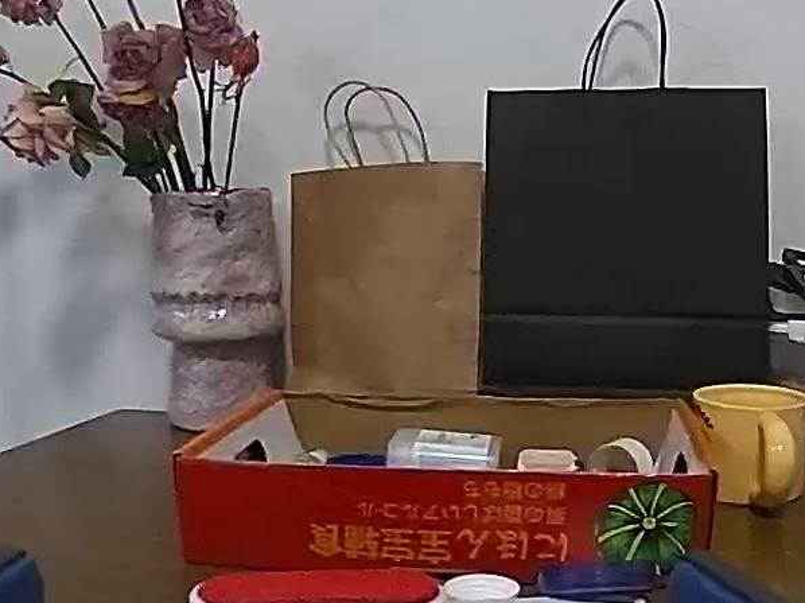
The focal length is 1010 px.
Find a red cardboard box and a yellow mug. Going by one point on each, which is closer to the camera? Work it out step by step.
Red cardboard box: pixel (256, 498), depth ≈ 60.4 cm
Yellow mug: pixel (757, 426), depth ≈ 69.5 cm
Depths: 60.4 < 69.5
Closer to the camera: red cardboard box
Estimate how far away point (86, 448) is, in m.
0.941
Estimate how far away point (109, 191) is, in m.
1.134
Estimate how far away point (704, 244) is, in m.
0.824
